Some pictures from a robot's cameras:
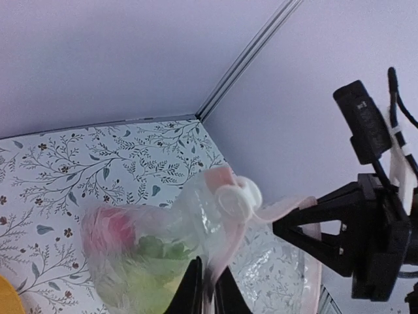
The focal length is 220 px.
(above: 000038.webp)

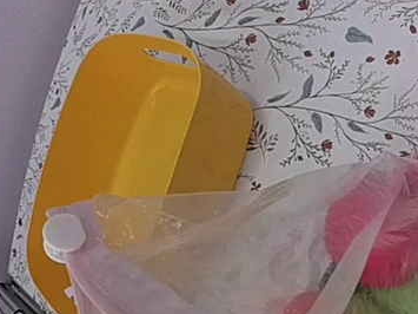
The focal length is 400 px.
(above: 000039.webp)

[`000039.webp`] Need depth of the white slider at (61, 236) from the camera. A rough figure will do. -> Roughly 13cm from the viewpoint.
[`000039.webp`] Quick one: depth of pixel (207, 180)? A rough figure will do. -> I'd estimate 38cm.
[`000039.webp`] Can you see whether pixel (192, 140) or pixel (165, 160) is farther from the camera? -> The farther one is pixel (165, 160).
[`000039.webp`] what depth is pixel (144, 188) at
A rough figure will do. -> Roughly 51cm from the viewpoint.
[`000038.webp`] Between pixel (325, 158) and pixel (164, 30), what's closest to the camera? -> Pixel (164, 30), I think.
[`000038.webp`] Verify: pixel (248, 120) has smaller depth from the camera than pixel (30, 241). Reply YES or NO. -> NO.
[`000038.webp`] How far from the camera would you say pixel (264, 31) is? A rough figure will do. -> That's 56cm.
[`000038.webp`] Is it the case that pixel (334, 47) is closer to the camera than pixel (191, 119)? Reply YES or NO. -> YES.
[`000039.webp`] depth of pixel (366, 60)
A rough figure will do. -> 37cm or so.
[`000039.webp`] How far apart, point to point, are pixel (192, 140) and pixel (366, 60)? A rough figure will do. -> It comes to 19cm.
